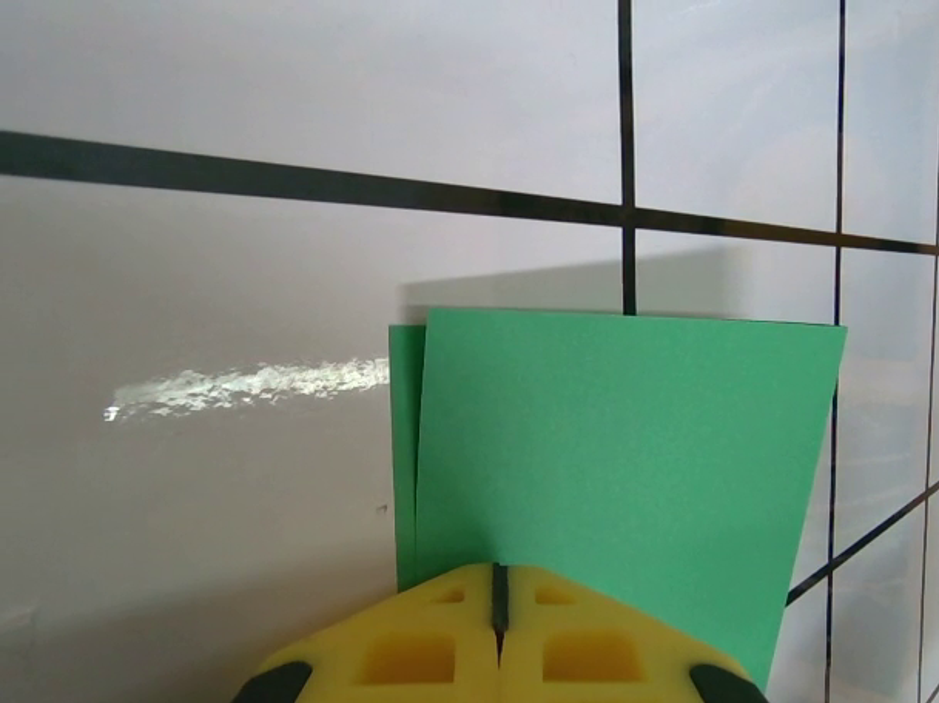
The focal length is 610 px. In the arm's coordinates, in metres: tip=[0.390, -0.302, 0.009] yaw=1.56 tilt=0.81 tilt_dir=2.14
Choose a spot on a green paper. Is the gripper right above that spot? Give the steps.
Green paper: at (632, 455)
Where the gripper would land: (484, 588)
Error right in the picture ≈ 0.028 m
Error up in the picture ≈ 0.018 m
Picture right, in the arm's axes = (cos(yaw), sin(yaw)) = (cos(1.56), sin(1.56)) = (0.011, 1.000)
Picture up, in the arm's axes = (-sin(yaw), cos(yaw)) = (-1.000, 0.011)
Move = error right × picture right + error up × picture up = 0.028 × (0.011, 1.000) + 0.018 × (-1.000, 0.011) = (-0.018, 0.028) m
Target = tip + move = (0.390, -0.302) + (-0.018, 0.028) = (0.372, -0.274) m
Length of the move = √((-0.018)² + 0.028²) = 0.033 m
Lined up (within 0.02 m)? 0.033 ≥ 0.02, so no
